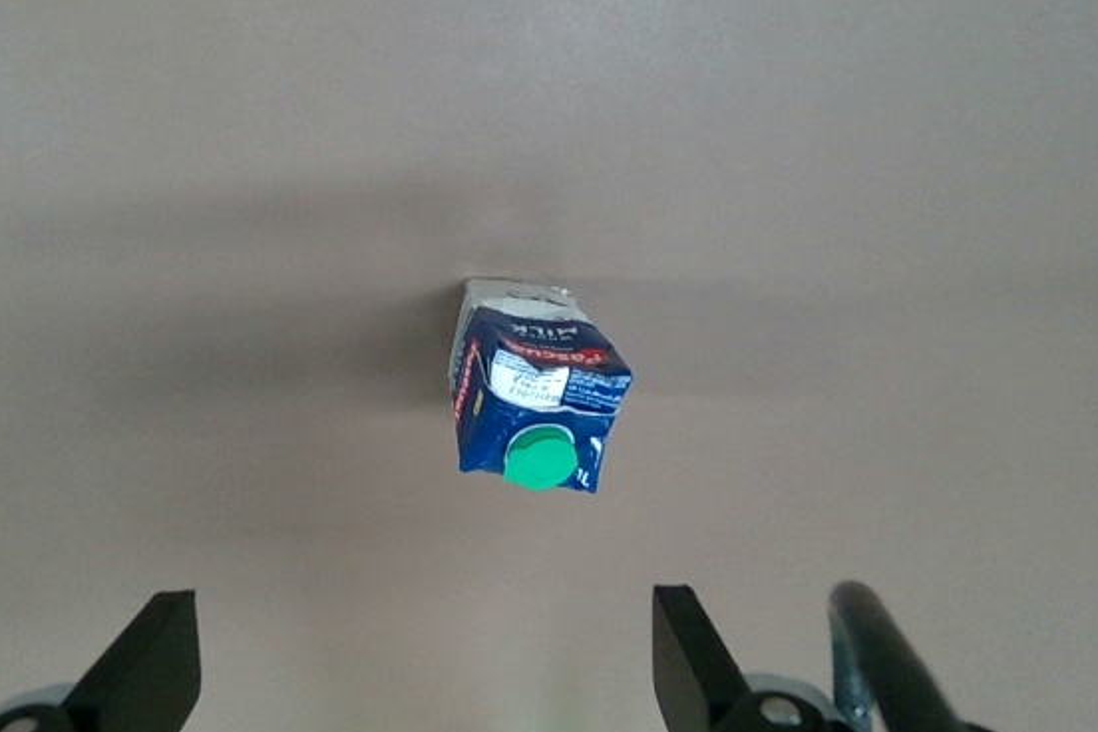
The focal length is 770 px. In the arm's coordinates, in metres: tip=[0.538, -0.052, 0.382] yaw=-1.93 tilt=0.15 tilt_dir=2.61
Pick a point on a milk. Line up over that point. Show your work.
Milk: at (536, 386)
Spot straight below the gripper: (468, 257)
Gap right in the picture ~ 0.034 m
Gap up in the picture ~ -0.020 m
Picture right, in the arm's axes = (cos(yaw), sin(yaw)) = (cos(-1.93), sin(-1.93)) = (-0.352, -0.936)
Picture up, in the arm's axes = (-sin(yaw), cos(yaw)) = (0.936, -0.352)
Move = gap right * picture right + gap up * picture up = 0.034 * (-0.352, -0.936) + (-0.020) * (0.936, -0.352) = (-0.031, -0.025) m
Target = tip + move = (0.538, -0.052) + (-0.031, -0.025) = (0.507, -0.077) m
Distance to move = sqrt((-0.031)**2 + (-0.025)**2) = 0.040 m
Lined up already (within 0.02 m)? 0.040 >= 0.02, so no
